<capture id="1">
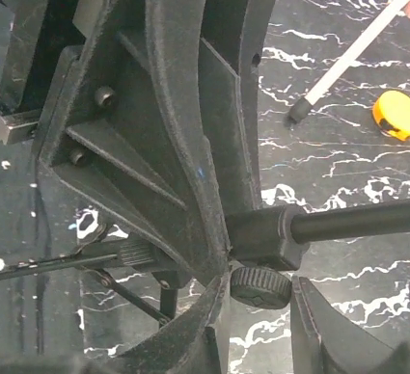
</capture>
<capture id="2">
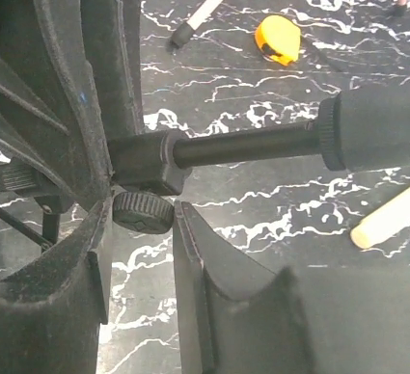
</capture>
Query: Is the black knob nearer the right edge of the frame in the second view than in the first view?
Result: No.
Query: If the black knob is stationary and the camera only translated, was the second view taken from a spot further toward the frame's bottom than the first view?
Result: Yes.
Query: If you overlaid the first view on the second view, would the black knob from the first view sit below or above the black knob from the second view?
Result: Below.
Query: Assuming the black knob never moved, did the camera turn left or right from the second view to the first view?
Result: Left.
